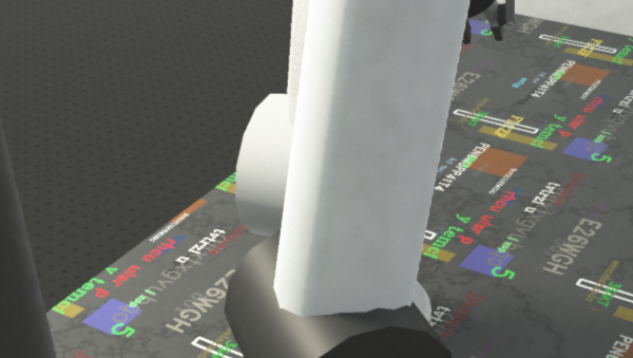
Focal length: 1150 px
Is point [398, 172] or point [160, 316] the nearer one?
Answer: Point [398, 172].
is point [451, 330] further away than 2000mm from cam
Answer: Nope.
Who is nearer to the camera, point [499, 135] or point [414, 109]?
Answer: Point [414, 109].
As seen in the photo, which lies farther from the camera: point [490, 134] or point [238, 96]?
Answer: Point [238, 96].
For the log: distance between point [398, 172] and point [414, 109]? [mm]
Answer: 37mm.
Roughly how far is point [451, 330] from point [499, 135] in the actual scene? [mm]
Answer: 332mm.
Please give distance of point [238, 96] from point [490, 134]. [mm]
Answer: 1808mm.
